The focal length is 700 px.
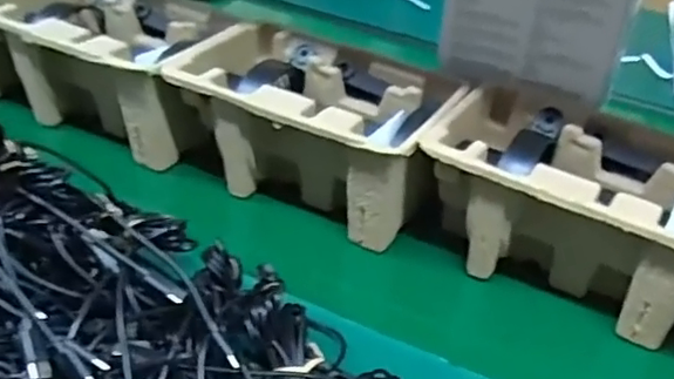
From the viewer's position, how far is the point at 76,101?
70.7cm

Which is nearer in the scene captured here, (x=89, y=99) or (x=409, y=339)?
(x=409, y=339)

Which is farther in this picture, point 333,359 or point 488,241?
point 488,241

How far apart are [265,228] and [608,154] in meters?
0.30

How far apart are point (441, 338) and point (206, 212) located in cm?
24.5

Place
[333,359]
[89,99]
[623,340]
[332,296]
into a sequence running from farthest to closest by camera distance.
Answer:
[89,99]
[332,296]
[623,340]
[333,359]

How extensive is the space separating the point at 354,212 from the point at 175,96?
0.19 metres

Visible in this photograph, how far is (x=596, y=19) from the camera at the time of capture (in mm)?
575

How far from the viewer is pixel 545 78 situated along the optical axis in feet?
2.01

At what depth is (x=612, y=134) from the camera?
0.56 metres

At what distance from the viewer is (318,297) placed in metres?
0.60

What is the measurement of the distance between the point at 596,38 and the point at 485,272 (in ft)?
0.71

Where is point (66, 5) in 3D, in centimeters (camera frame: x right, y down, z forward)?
(-26.3, -17.7, 72.7)

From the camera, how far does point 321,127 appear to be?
0.54 m

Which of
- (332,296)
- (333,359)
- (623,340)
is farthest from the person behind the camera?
(332,296)

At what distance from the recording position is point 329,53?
0.65m

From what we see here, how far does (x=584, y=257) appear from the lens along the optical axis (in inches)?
20.46

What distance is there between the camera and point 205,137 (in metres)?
0.65

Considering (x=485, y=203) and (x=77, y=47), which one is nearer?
(x=485, y=203)

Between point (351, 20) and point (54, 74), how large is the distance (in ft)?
1.61

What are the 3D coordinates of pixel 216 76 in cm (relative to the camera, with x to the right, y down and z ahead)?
(-9.8, -9.0, 59.4)

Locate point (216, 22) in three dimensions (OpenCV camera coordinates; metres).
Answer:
(-0.118, -0.162, 0.722)

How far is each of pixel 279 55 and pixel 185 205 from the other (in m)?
0.16
